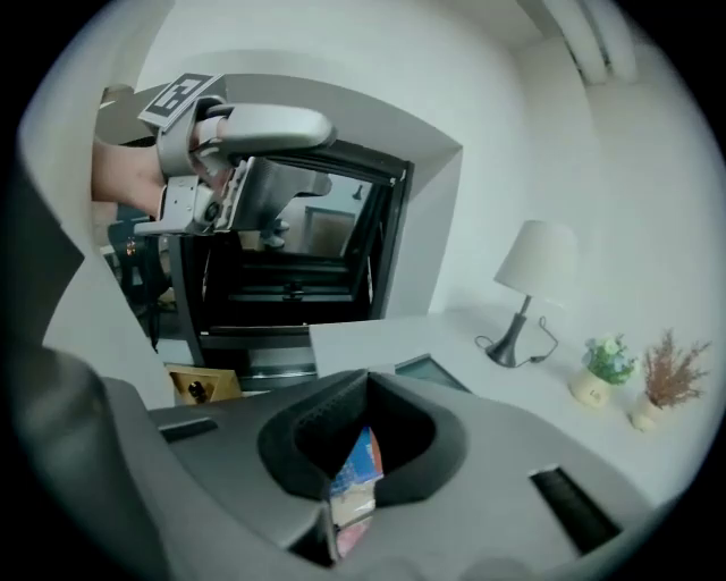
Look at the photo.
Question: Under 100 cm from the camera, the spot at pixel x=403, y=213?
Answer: Yes

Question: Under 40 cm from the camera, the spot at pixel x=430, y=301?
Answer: No

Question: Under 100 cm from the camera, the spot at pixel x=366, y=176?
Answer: Yes

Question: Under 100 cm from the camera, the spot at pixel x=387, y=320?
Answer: Yes

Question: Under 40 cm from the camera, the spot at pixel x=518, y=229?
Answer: No

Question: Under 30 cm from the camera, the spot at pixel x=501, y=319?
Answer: No

